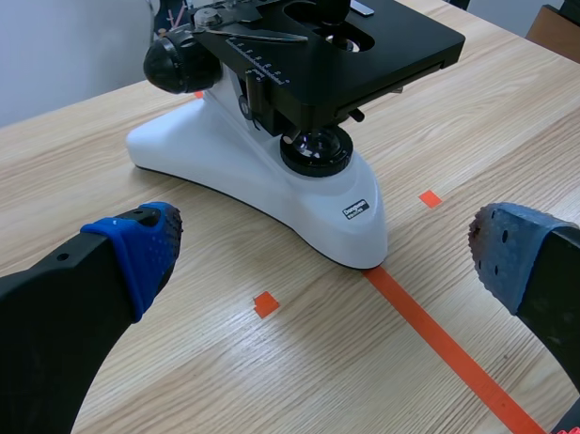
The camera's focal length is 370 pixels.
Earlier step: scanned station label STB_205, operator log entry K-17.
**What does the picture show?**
A white and black microscope stands on a light wooden table marked with orange tape, with two blue-tipped gripper fingers at the sides.

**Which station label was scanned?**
The scanned station label was STB_205.

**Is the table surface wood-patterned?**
Yes, light wood grain.

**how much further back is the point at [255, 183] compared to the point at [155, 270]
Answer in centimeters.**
Approx. 24.2 cm.

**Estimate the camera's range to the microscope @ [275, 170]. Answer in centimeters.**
Approx. 33.1 cm.

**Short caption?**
Microscope between gripper fingers

